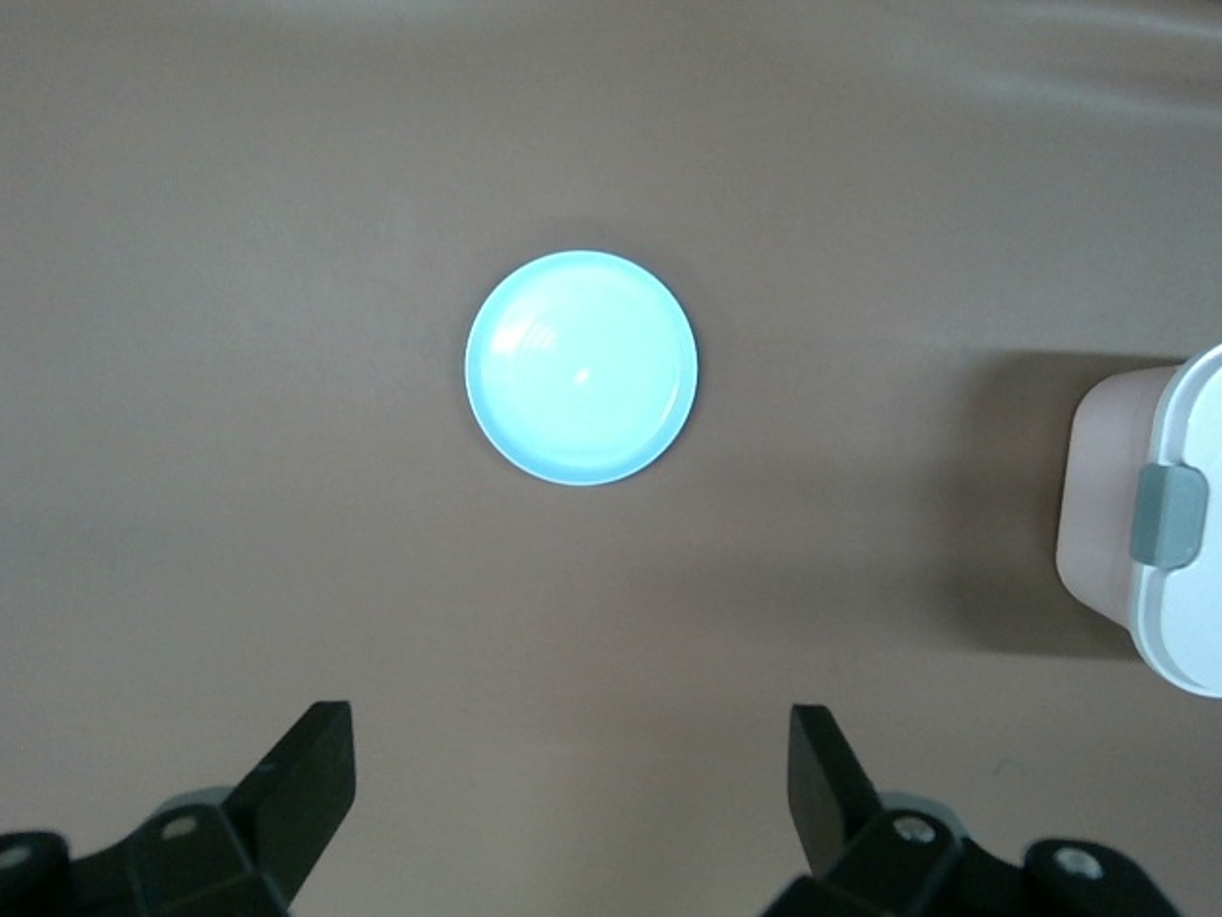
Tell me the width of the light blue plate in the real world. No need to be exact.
187 millimeters

